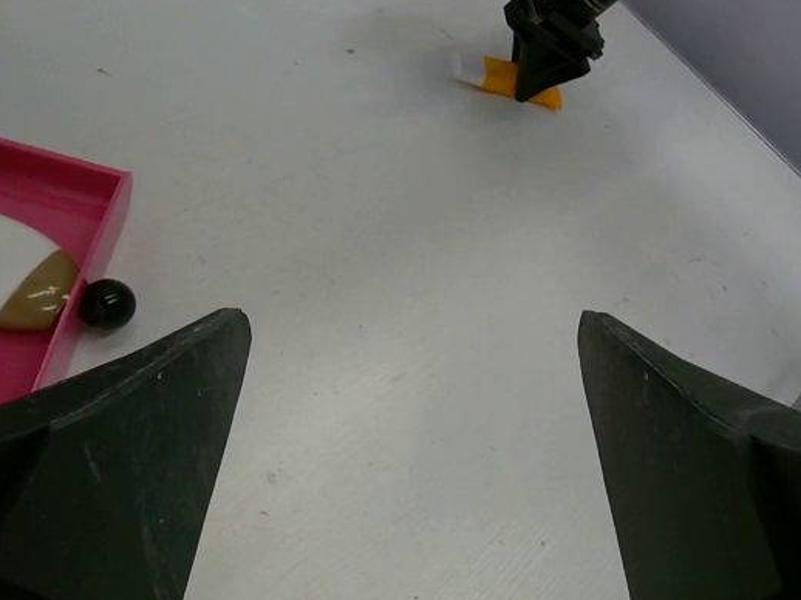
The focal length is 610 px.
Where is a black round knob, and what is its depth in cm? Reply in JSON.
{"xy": [109, 303], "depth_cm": 34.2}
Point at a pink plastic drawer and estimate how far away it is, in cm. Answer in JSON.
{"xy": [74, 200], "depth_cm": 39.6}
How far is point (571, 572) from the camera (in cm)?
38.1
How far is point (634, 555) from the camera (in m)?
0.110
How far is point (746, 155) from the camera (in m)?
0.670
